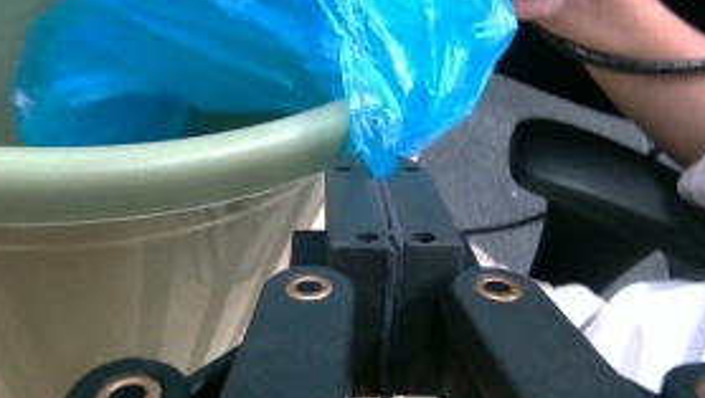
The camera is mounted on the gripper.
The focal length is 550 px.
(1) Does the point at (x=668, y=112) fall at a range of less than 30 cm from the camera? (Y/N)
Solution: N.
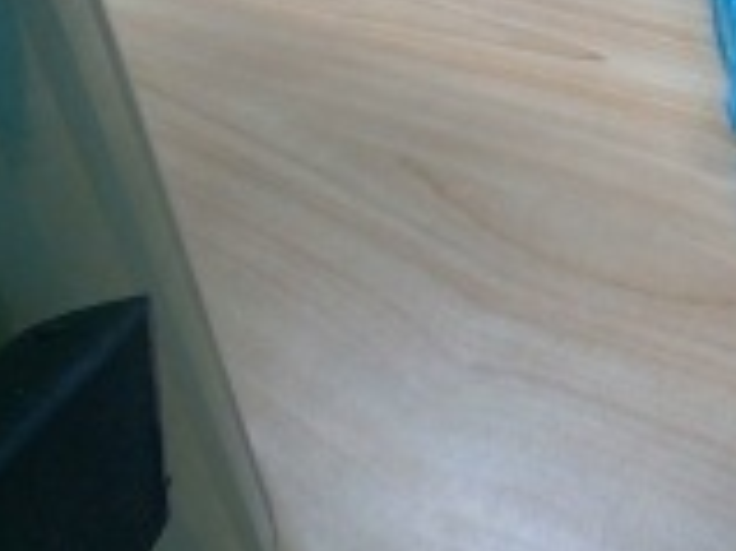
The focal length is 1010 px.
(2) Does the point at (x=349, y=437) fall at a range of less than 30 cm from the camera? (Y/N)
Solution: Y.
